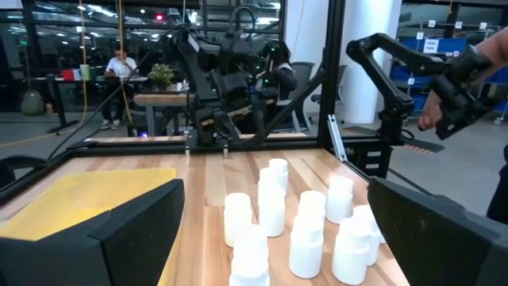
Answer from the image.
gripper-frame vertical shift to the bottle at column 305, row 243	157 millimetres down
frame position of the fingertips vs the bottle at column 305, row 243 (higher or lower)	higher
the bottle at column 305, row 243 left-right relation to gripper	right
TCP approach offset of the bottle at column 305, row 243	149 millimetres
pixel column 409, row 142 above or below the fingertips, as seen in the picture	above
